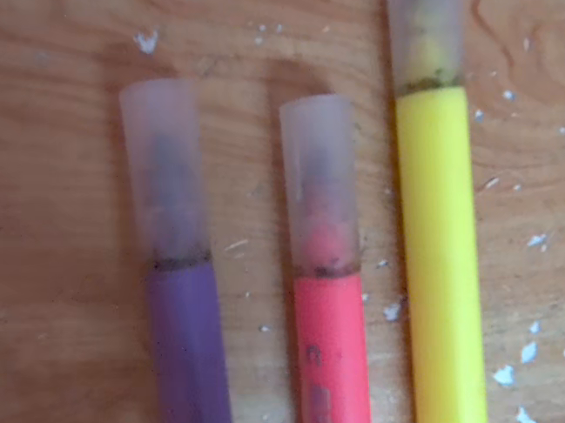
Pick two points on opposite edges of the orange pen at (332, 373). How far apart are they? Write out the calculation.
Physical size ≈ 1.5 cm
Endpoints: (299, 376), (368, 371)
Apparent size = √((368 - 299)² + (376 - 371)²) = 69 px
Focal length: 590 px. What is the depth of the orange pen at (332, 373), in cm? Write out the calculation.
Distance = focal length · physical size / apparent size = 590 · 1.5 / 69 = 12.8 cm
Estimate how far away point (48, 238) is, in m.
0.128
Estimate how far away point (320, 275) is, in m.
0.125
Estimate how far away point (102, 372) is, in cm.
13.1
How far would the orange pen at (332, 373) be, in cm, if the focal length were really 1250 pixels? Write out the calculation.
Distance = focal length · physical size / apparent size = 1250 · 1.5 / 69 = 27.2 cm
